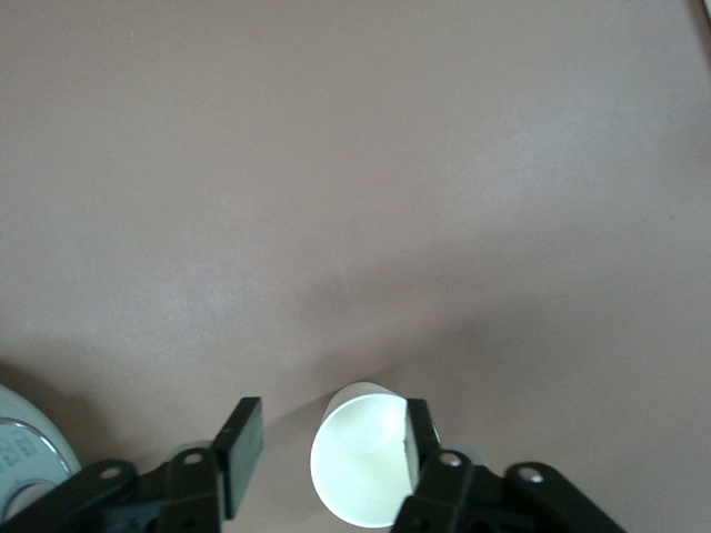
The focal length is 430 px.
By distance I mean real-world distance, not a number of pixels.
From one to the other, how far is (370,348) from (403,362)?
2.9cm

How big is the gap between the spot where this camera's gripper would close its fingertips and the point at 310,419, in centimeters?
17.2

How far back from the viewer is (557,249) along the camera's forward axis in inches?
13.87

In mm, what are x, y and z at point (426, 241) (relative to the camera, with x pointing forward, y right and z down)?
(342, 53, -24)

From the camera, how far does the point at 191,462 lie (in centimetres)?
11.3

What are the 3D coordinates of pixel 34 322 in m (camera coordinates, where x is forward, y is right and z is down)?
(0.311, -0.236, 0.037)

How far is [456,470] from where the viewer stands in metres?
0.109

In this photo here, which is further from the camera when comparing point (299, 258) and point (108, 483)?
point (299, 258)

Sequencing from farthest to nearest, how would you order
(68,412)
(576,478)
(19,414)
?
1. (576,478)
2. (68,412)
3. (19,414)

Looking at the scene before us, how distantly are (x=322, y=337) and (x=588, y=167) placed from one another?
26.1cm

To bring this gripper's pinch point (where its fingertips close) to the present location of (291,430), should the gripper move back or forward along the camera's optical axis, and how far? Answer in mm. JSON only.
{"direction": "forward", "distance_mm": 160}

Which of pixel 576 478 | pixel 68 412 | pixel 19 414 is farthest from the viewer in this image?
pixel 576 478

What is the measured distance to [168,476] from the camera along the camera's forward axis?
107mm

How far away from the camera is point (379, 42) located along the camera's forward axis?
1.136ft

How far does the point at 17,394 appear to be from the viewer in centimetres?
28.6

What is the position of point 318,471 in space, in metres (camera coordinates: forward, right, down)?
(0.250, -0.024, 0.117)

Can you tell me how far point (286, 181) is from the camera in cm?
33.4

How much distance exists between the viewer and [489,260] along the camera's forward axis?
0.346m

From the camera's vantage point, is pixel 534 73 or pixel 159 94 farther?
pixel 534 73

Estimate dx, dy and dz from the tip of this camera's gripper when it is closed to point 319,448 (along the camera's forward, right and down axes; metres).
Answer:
(0.096, -0.014, 0.045)

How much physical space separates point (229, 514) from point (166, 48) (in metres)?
0.337

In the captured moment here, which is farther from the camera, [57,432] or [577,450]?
[577,450]

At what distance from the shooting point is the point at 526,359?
0.345 metres

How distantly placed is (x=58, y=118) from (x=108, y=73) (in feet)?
0.163

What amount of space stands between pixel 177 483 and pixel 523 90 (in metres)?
0.371

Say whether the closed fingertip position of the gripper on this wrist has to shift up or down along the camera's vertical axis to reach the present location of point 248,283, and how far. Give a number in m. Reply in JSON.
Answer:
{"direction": "up", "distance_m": 0.053}

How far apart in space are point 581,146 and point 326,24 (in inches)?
9.17
